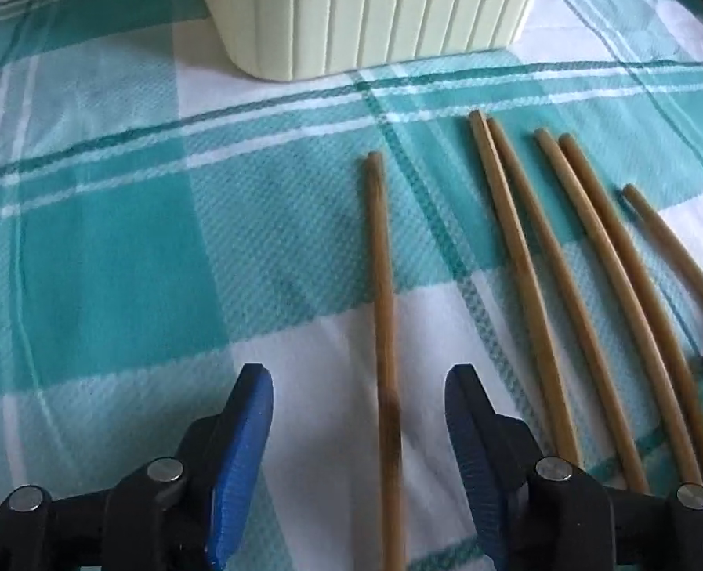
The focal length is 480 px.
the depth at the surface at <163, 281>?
approximately 0.144 metres
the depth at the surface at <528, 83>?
approximately 0.209 metres
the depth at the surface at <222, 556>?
approximately 0.070 metres
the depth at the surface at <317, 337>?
approximately 0.141 metres
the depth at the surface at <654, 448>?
approximately 0.131 metres
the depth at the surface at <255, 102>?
approximately 0.184 metres
